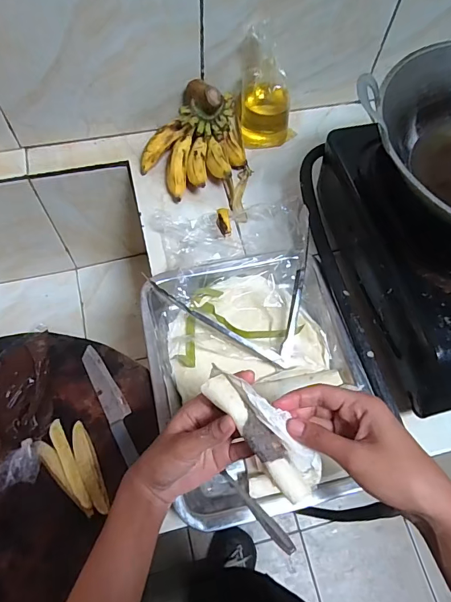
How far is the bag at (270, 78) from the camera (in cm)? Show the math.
Edge pixels: (253, 25), (268, 148)
True span: about 19.2 cm
Span in pixels = sqrt((268 - 253)^2 + (148 - 25)^2) = 124 px
Focal length: about 410 px
Distance from the camera = focal length * true span / span in pixels = 410 * 19.2 / 124 = 63.5 cm
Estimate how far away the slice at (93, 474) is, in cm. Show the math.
Edge pixels: (75, 423), (105, 515)
True span: about 10.2 cm
Span in pixels = sqrt((105 - 75)^2 + (515 - 423)^2) = 97 px
Distance from the camera = focal length * true span / span in pixels = 410 * 10.2 / 97 = 43.1 cm
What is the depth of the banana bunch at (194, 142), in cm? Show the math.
Edge pixels: (194, 78), (194, 190)
True span: about 16.7 cm
Span in pixels = 190 - 78 = 112 px
Distance from the camera = focal length * true span / span in pixels = 410 * 16.7 / 112 = 61.1 cm
